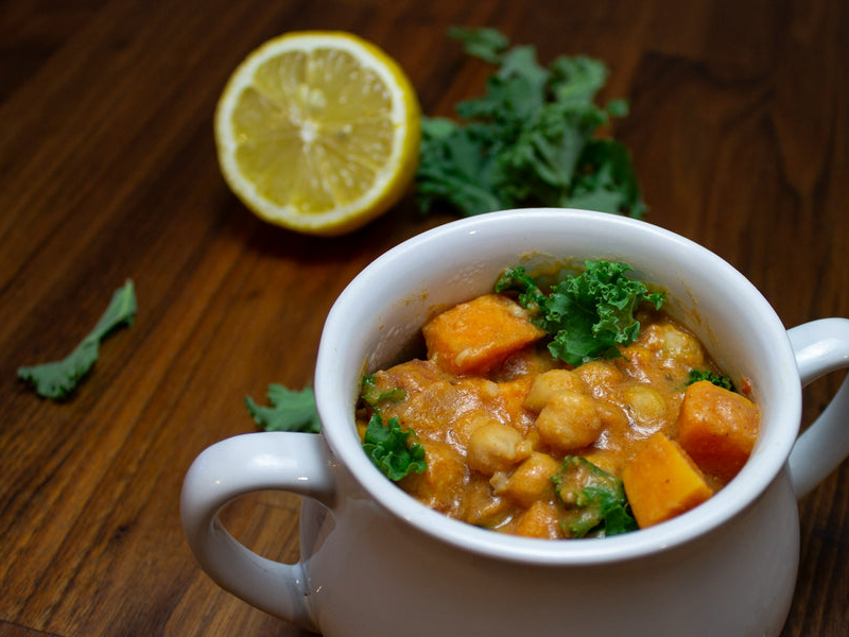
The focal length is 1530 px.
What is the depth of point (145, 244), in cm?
50.1
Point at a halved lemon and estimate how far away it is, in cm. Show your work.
Pixel: (317, 132)
Edge pixels: (214, 118), (418, 141)
Span in pixels = sqrt((418 - 214)**2 + (141 - 118)**2) = 205 px
True span ~ 6.7 cm
Distance = focal length * true span / span in pixels = 1530 * 6.7 / 205 = 50.0 cm
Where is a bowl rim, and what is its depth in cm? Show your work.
Pixel: (549, 548)
Edge pixels: (314, 373), (797, 418)
Span in pixels = sqrt((797 - 314)**2 + (418 - 373)**2) = 485 px
True span ~ 10.5 cm
Distance = focal length * true span / span in pixels = 1530 * 10.5 / 485 = 33.1 cm
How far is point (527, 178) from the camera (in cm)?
51.0
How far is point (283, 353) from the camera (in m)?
0.47
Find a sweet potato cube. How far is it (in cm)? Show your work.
Pixel: (479, 334)
Edge pixels: (427, 347), (530, 322)
Span in pixels = sqrt((530 - 427)**2 + (347 - 322)**2) = 106 px
True span ~ 2.6 cm
Distance = focal length * true span / span in pixels = 1530 * 2.6 / 106 = 37.5 cm
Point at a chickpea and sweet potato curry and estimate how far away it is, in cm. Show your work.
Pixel: (557, 410)
Edge pixels: (358, 410), (757, 410)
Span in pixels = 757 - 358 = 399 px
True span ~ 9.2 cm
Distance = focal length * true span / span in pixels = 1530 * 9.2 / 399 = 35.3 cm
